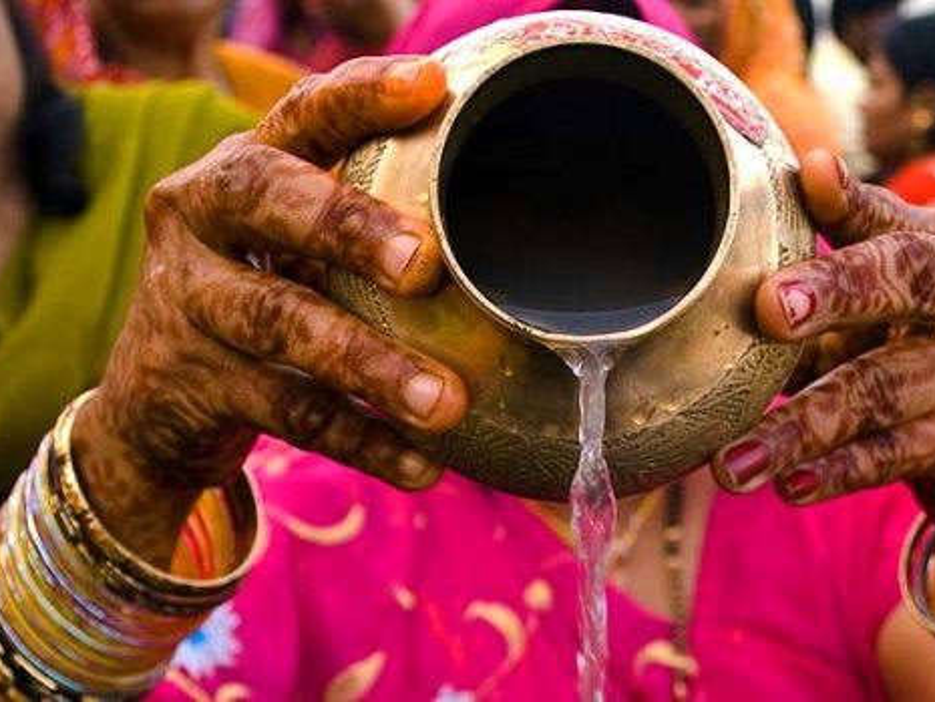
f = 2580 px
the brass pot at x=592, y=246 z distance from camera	29.4 inches
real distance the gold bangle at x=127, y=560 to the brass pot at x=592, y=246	7.5 inches
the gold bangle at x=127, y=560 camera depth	32.3 inches
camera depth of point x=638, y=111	28.8 inches
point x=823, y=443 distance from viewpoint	29.6 inches
